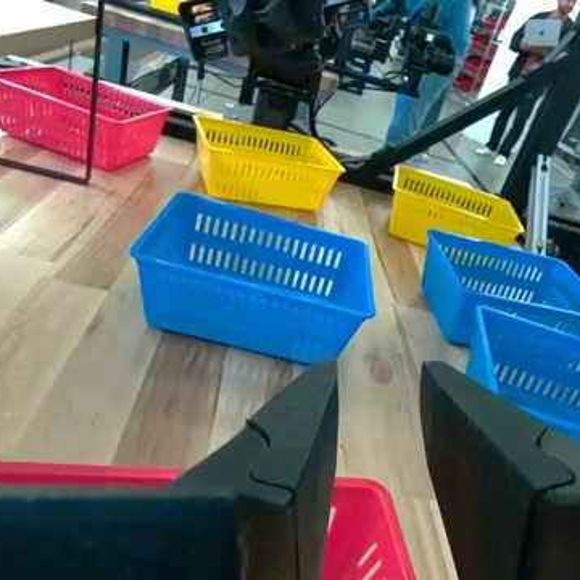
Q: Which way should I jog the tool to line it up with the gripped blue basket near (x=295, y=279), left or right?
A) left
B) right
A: A)
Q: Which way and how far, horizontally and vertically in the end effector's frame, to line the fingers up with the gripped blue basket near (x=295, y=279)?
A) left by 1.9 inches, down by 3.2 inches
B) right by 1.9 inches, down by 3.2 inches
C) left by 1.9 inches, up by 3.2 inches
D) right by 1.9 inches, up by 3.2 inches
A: A)
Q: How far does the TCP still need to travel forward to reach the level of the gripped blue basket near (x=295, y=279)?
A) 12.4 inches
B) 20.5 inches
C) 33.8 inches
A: A)
